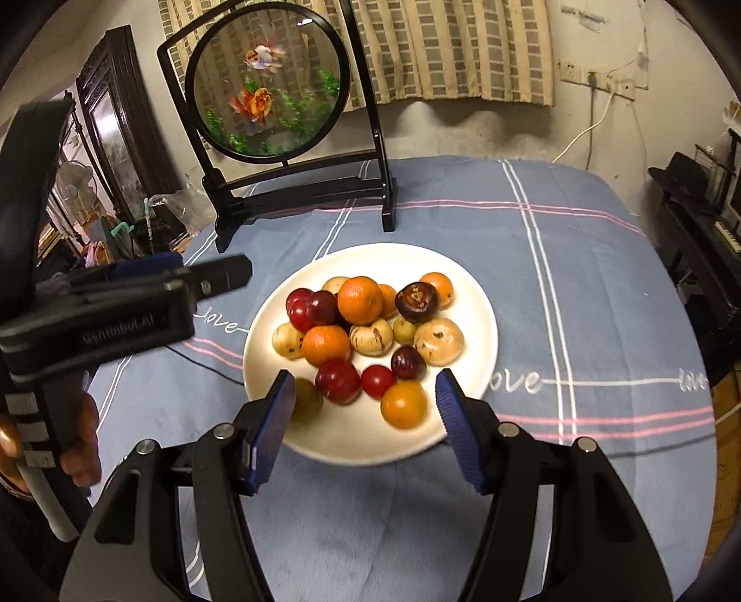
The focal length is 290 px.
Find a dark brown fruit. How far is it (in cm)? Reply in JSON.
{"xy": [416, 301], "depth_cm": 25.5}
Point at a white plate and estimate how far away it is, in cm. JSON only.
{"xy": [366, 447], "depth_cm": 21.3}
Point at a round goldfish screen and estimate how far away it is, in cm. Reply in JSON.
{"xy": [271, 78], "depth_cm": 32.2}
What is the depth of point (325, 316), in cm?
26.3
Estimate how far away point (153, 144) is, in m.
1.018
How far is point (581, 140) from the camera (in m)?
0.680
